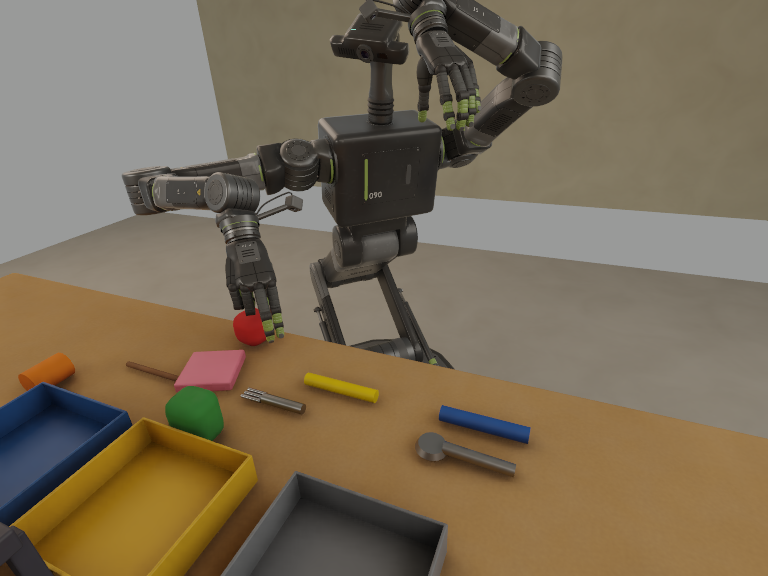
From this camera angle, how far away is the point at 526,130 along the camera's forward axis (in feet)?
12.689

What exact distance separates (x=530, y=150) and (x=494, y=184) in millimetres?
437

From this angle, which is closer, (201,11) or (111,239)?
(111,239)

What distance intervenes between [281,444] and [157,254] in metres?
3.208

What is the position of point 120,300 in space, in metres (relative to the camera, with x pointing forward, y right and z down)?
(0.984, -0.589, 0.028)

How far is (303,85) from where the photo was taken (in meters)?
4.493

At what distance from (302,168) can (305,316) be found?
1.509 m

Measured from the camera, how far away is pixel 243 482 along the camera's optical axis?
0.516 m

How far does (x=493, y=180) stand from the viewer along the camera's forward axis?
4170 millimetres

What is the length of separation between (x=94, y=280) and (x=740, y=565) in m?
3.450

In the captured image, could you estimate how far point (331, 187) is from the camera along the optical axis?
113.3 cm

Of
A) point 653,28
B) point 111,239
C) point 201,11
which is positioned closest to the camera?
point 653,28

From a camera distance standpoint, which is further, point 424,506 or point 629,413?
point 629,413

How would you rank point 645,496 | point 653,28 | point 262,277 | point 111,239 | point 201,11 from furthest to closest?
point 201,11 > point 111,239 > point 653,28 > point 262,277 > point 645,496

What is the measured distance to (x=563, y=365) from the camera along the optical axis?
1980mm

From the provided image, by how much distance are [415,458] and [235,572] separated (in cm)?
24.0

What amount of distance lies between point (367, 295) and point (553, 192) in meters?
2.326

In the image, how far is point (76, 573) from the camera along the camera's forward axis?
44.9cm

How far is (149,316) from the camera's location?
0.916m

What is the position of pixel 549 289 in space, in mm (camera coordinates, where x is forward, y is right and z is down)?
(2615, 983, 9)

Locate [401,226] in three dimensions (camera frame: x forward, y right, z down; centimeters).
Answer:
(129.3, 5.1, -18.1)

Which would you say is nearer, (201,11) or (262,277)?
(262,277)

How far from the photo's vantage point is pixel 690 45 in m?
3.195
